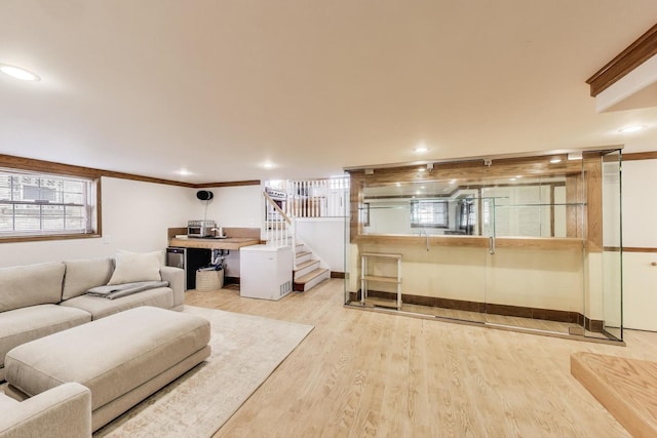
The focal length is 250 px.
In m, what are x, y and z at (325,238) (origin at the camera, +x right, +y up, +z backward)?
(-0.06, -0.45, -5.71)

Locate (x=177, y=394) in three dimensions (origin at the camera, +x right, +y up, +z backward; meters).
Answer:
(-1.16, -1.34, -1.90)

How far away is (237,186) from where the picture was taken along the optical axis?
521 centimetres

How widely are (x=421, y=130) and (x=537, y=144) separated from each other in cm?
144

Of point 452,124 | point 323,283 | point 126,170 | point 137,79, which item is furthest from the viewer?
point 323,283

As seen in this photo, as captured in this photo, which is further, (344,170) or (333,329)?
(344,170)

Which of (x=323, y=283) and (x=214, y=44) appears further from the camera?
(x=323, y=283)

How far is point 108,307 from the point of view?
2.57 meters

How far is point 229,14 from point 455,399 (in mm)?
2690

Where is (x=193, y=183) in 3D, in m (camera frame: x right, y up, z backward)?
(-2.90, 0.77, -5.33)

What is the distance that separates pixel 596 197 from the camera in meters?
2.96

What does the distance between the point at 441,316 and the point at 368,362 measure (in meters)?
1.59

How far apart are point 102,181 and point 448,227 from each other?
213 inches

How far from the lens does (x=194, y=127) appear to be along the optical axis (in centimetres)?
212

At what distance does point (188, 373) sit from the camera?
2.14 metres

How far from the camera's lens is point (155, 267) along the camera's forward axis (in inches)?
134

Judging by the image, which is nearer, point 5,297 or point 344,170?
point 5,297

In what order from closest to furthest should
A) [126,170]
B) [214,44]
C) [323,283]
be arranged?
[214,44], [126,170], [323,283]

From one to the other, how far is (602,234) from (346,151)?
319 cm

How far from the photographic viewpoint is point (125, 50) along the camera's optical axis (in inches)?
44.6

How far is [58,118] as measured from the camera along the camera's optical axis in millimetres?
1927

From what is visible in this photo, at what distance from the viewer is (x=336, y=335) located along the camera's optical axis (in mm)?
2881

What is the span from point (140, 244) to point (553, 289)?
6.47 m
